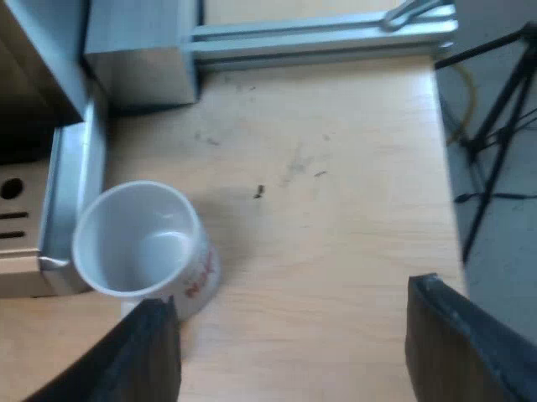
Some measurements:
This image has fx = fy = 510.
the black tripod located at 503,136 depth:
103.8cm.
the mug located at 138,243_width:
8.0cm.
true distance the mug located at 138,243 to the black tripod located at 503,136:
85.7cm.
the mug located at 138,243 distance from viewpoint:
41.9cm.
